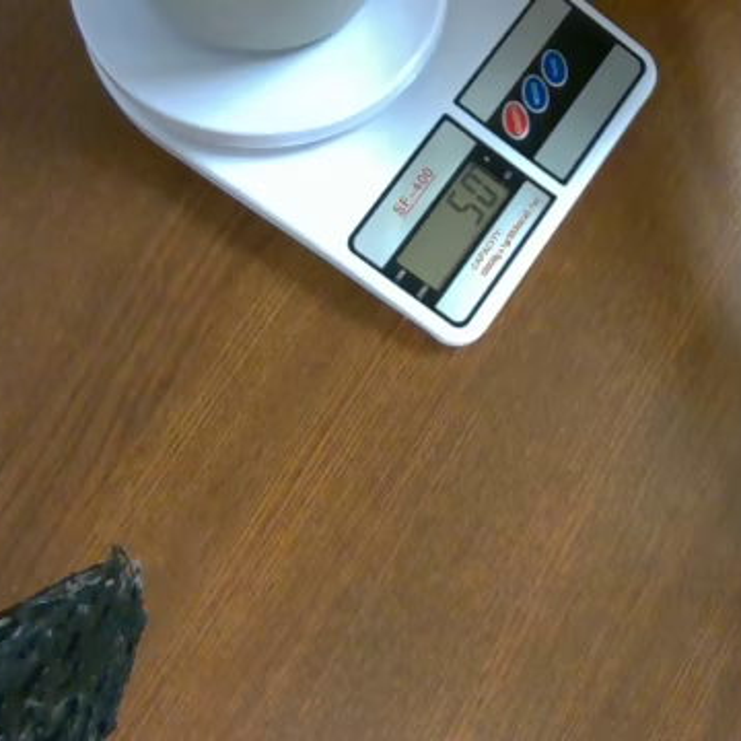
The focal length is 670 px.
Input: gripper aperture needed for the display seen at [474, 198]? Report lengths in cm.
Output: 2.0 centimeters
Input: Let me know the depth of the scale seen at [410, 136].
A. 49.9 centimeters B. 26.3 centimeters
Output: B.
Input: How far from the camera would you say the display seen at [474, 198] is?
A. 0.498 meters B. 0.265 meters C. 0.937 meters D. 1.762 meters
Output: B.
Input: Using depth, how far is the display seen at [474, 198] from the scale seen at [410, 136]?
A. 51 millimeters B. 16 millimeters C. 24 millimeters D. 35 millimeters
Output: D.
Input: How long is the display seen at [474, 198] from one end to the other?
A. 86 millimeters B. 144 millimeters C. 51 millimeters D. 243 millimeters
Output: C.
